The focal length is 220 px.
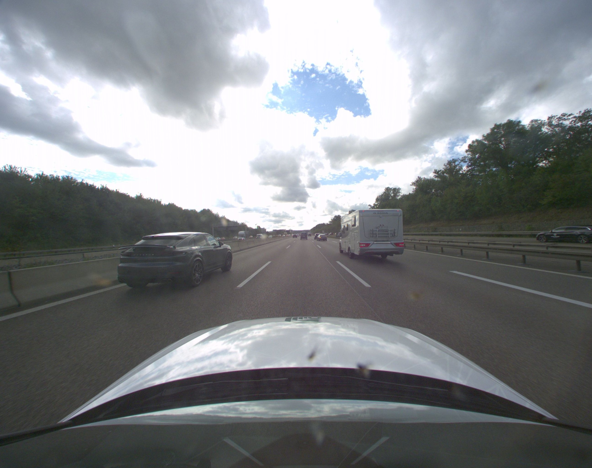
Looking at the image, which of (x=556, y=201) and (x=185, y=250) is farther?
(x=556, y=201)

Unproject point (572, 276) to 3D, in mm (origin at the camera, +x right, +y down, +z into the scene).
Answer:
(8799, 1408, 7170)

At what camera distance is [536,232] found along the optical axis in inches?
998

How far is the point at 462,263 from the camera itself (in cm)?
1058

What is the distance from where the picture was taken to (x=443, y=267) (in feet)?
30.7

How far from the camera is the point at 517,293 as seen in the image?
532 cm

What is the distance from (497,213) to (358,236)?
1405 inches

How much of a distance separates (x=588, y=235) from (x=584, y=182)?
37.8 ft

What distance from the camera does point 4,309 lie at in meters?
4.74

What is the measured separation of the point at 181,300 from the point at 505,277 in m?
9.61

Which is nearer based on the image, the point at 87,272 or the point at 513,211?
the point at 87,272

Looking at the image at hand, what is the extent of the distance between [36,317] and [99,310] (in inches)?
61.8

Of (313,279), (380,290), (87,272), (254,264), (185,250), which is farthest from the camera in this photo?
(254,264)

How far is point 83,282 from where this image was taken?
3.90m

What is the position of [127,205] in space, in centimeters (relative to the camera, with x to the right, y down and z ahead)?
(-5229, -808, 6715)

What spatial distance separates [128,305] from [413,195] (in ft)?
252

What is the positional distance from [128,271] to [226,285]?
2865mm

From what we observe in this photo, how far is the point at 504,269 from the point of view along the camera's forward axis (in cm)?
879

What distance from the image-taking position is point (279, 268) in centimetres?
1006

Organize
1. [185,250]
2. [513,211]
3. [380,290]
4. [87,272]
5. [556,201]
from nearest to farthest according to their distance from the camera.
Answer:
[87,272] < [380,290] < [185,250] < [556,201] < [513,211]

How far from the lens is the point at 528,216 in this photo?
1131 inches

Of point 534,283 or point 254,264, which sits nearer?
point 534,283

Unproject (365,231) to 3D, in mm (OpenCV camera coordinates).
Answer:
(3060, -62, 10330)
